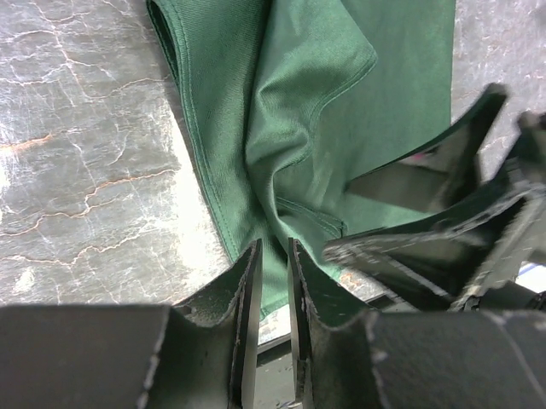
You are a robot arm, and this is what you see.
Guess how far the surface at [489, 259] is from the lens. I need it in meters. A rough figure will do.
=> 0.16
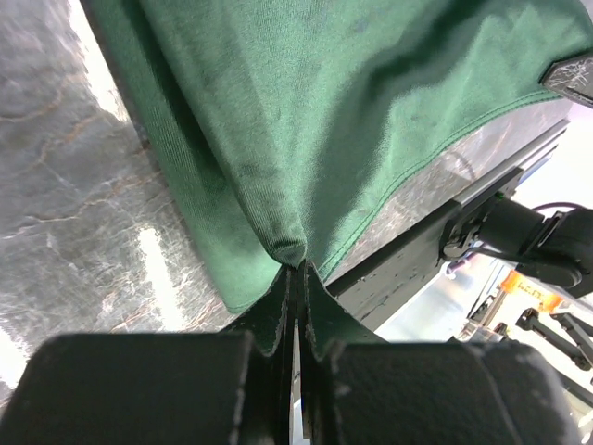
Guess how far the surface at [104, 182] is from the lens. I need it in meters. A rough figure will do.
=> 0.11
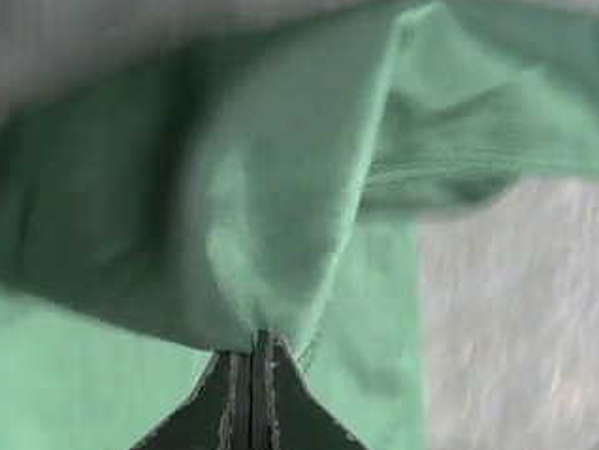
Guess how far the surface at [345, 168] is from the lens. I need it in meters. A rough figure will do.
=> 0.18
